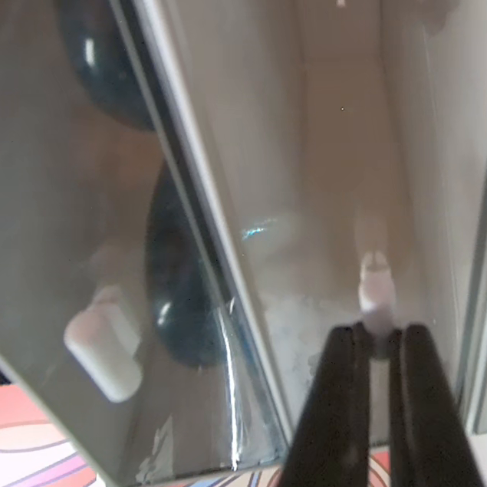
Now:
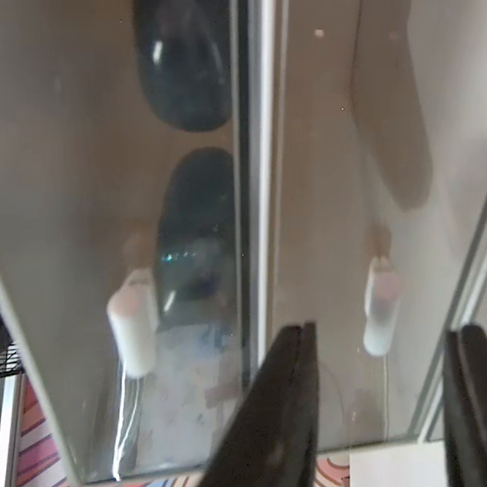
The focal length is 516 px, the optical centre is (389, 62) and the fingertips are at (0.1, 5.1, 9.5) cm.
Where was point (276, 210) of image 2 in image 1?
[234, 212]
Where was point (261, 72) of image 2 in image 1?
[161, 52]
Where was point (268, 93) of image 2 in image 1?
[177, 75]
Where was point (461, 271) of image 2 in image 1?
[473, 262]
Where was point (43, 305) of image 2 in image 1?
[12, 329]
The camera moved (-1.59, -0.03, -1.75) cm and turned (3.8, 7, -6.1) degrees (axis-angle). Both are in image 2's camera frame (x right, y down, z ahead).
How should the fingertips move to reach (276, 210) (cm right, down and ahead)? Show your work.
Match in image 1: (234, 212)
Lens distortion: small
With the camera's turn undone = (234, 212) rotated by (-3.8, -7, 6.1) degrees = (140, 236)
Shift in x = 140 − 276 = -136 px
Pixels from centre = 140 − 389 = -249 px
Depth = (focal length × move right − pixels from centre × move ahead) ÷ shift = (516 × (-1.59) − (-249) × (-1.75)) ÷ (-136) = (-820.44 − 435.75) ÷ (-136) = -1256.19 ÷ (-136) = 9.2 cm
Right of the camera ≈ -2.0 cm
Down from the camera ≈ 2.5 cm
Offset = (right, down, depth) − fingertips = (-2.0, 2.5, 9.2) − (0.1, 5.1, 9.5) = (-2.1, -2.6, -0.3) cm
Would closing now pinch that exact spot? no
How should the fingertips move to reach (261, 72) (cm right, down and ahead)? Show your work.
Match in image 1: (161, 52)
Lens distortion: small
With the camera's turn undone = (161, 52) rotated by (-3.8, -7, 6.1) degrees = (82, 57)
Shift in x = 82 − 261 = -179 px
Pixels from centre = 82 − 389 = -307 px
Depth = (focal length × move right − pixels from centre × move ahead) ÷ shift = (516 × (-1.59) − (-307) × (-1.75)) ÷ (-179) = (-820.44 − 537.25) ÷ (-179) = -1357.69 ÷ (-179) = 7.6 cm
Right of the camera = (x − centre x) × depth ÷ focal length = (261 − 389) × 7.6 ÷ 516 = -1.9 cm
Down from the camera = (y − centre y) × depth ÷ focal length = (72 − 62) × 7.6 ÷ 516 = 0.1 cm
Offset = (right, down, depth) − fingertips = (-1.9, 0.1, 7.6) − (0.1, 5.1, 9.5) = (-2.0, -5.0, -1.9) cm
Would closing now pinch that exact spot? no
